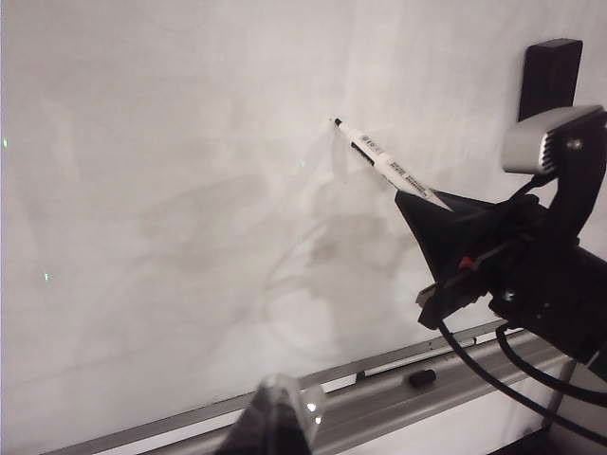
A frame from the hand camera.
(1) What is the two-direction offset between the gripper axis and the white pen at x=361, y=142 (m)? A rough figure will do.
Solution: right: 0.05 m, up: 0.07 m
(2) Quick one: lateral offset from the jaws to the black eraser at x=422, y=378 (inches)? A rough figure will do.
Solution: right: 6 in
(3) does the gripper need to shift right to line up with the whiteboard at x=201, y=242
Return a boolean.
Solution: false
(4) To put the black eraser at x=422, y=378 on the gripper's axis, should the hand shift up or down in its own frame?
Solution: down
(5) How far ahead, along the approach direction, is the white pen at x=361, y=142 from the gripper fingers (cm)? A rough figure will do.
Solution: about 21 cm
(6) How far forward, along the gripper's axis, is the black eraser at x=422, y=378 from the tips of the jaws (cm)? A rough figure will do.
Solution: about 25 cm
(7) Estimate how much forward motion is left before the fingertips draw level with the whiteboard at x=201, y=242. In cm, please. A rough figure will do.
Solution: about 16 cm
